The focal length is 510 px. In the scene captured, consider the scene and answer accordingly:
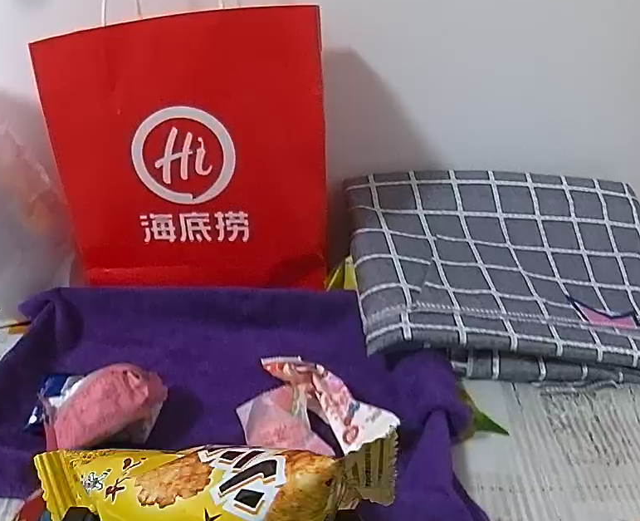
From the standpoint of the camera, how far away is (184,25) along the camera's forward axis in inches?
13.76

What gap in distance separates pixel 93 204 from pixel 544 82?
0.475m

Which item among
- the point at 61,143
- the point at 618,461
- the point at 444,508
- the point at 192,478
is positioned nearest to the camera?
the point at 192,478

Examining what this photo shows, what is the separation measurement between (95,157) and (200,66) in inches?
4.62

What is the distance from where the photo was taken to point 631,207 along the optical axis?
50.1cm

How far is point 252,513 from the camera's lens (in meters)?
0.078

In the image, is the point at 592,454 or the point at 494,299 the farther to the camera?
the point at 494,299

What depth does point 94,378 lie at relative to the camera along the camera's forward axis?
298 millimetres

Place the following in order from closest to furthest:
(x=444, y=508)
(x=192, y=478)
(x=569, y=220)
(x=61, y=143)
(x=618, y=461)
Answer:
1. (x=192, y=478)
2. (x=444, y=508)
3. (x=618, y=461)
4. (x=61, y=143)
5. (x=569, y=220)

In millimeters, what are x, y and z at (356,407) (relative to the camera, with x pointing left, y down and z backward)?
(-25, 93, -321)

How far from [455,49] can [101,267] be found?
0.416m

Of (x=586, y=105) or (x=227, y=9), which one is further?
(x=586, y=105)

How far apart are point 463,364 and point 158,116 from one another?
30.4 cm

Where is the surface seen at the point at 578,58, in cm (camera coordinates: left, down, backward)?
(-29.3, -23.8, -48.8)

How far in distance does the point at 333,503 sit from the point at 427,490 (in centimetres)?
20.0

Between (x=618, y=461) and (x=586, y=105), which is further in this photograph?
(x=586, y=105)

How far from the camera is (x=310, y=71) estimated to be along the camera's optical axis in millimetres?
374

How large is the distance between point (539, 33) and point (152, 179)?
425 millimetres

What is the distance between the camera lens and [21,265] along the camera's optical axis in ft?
1.388

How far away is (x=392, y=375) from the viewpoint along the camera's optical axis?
383 millimetres

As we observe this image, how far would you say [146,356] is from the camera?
0.406 meters

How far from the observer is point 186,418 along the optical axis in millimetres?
342

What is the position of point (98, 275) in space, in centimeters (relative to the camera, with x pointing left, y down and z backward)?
(20.6, 0.9, -45.0)
